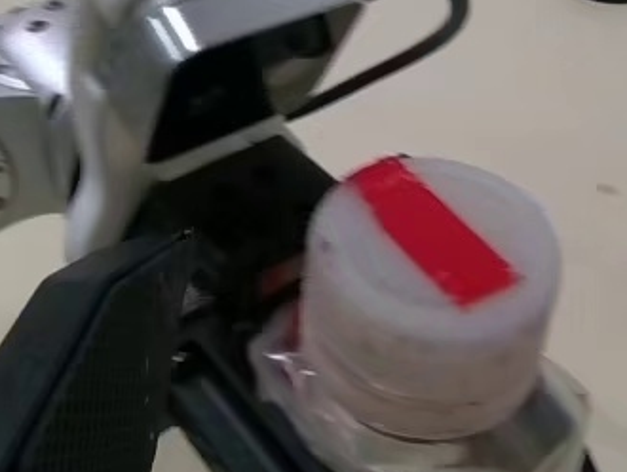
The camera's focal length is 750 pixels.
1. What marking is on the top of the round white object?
It has a straight red strip across its top.
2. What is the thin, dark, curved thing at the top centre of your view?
It looks like a black cable.
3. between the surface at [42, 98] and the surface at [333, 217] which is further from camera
surface at [42, 98]
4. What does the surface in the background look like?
A plain, cream-coloured surface
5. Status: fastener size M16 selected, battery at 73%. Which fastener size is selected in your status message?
M16
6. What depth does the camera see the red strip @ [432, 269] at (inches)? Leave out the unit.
4.2
